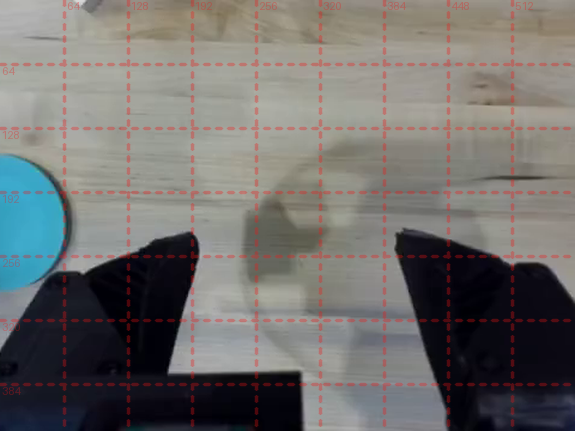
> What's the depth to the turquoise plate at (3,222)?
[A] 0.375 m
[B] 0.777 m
[A]
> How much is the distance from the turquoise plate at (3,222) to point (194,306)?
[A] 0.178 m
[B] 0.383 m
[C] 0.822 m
[A]
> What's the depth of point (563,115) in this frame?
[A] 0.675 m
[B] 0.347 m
[B]
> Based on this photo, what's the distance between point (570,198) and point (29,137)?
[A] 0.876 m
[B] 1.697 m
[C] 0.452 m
[C]
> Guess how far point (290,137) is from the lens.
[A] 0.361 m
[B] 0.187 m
[A]
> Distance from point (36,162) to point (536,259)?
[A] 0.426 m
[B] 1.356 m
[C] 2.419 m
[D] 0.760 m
[A]
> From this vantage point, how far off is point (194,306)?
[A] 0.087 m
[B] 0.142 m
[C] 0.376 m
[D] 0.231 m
[C]
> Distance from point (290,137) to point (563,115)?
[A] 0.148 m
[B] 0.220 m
[B]
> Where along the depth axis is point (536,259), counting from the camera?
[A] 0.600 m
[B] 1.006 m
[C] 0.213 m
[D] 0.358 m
[D]
